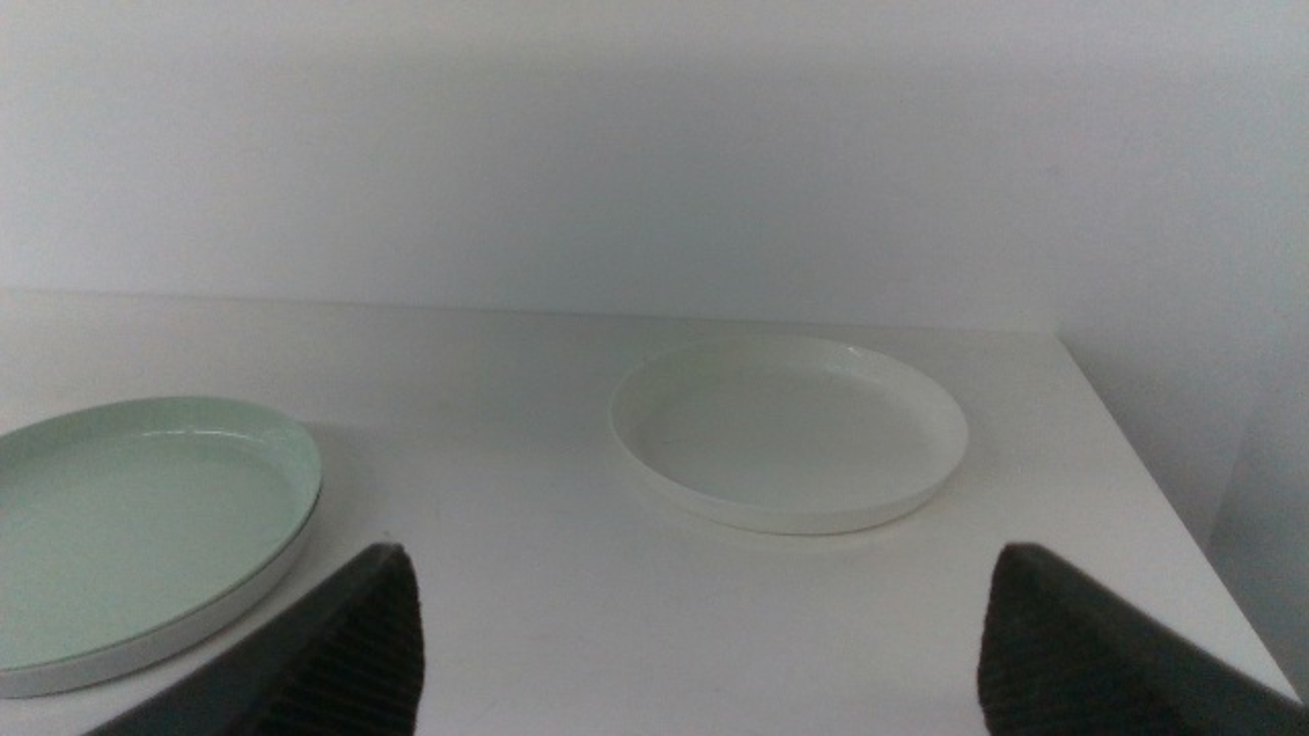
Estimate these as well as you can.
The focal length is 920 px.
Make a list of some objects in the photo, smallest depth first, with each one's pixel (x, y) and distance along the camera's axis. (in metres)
1. light green plate: [131, 532], 0.411 m
2. white plate: [780, 434], 0.498 m

